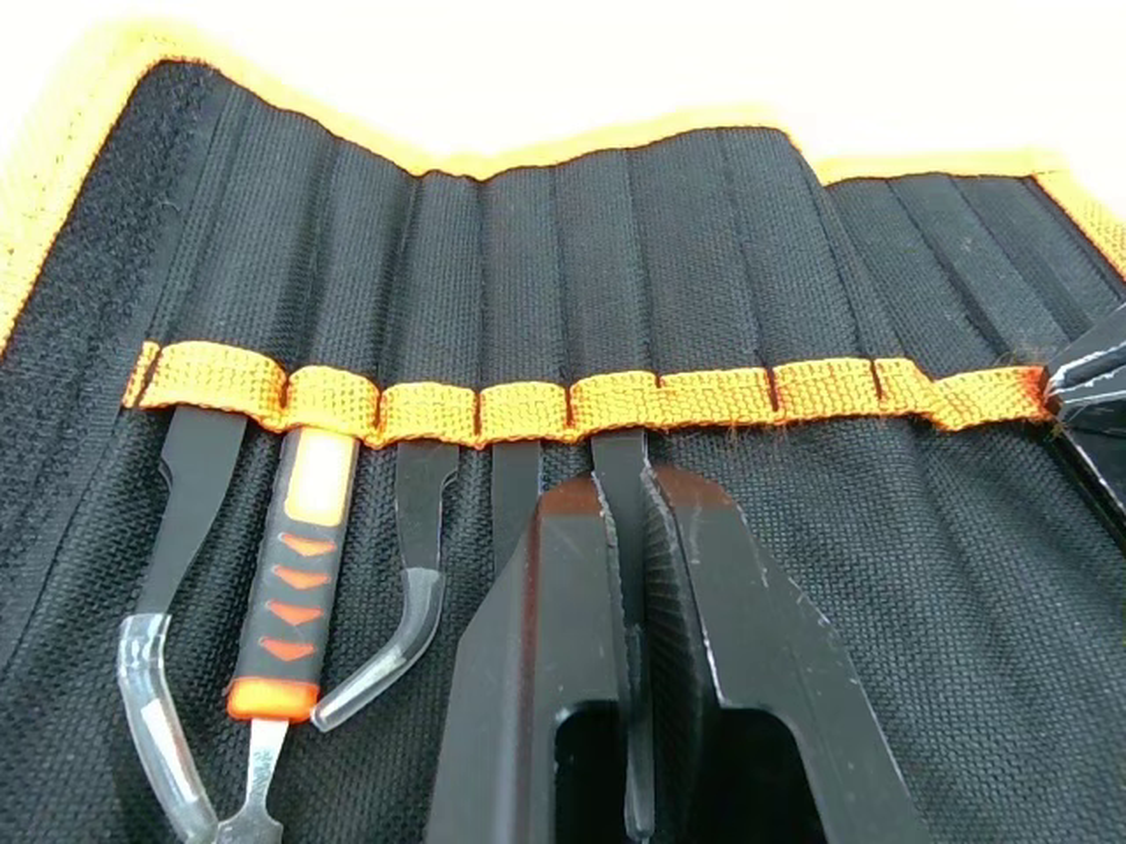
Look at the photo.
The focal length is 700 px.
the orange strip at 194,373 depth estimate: 4 inches.
